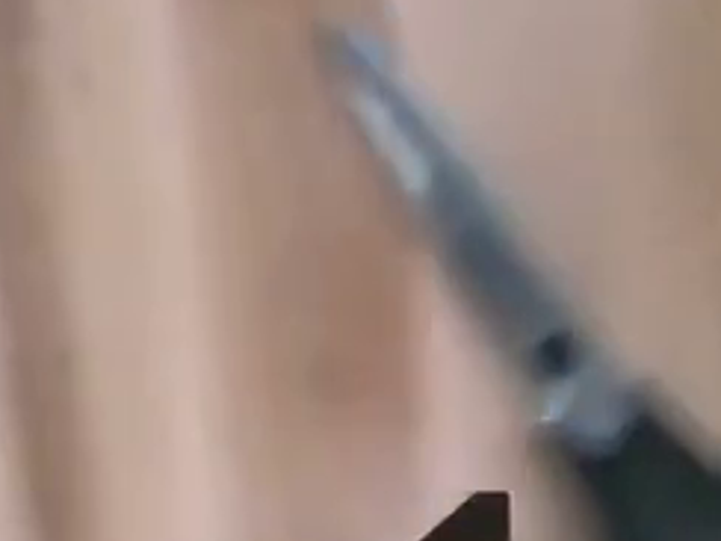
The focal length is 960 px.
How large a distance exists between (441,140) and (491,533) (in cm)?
11.8

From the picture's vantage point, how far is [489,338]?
197 millimetres

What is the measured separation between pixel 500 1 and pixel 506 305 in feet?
0.197

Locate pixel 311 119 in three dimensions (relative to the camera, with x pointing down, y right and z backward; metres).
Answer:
(-0.029, -0.009, -0.199)

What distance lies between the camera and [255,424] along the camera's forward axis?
204 mm

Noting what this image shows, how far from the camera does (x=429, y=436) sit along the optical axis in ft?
0.657

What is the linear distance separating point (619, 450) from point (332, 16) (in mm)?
104

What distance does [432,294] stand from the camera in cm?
19.9

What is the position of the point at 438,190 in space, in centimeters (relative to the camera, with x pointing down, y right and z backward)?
(-1.6, 1.6, -19.7)

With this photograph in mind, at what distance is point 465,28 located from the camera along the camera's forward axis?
0.195 m

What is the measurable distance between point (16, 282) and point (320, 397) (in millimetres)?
64

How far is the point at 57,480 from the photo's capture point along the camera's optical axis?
0.685 ft

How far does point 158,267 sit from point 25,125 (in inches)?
1.44

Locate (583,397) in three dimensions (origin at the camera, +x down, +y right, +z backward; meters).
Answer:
(0.026, 0.046, -0.194)

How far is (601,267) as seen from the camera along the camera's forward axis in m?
0.195

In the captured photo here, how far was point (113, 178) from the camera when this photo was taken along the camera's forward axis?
20.4cm

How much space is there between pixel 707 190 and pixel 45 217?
5.23 inches

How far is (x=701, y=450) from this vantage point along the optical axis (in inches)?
7.57
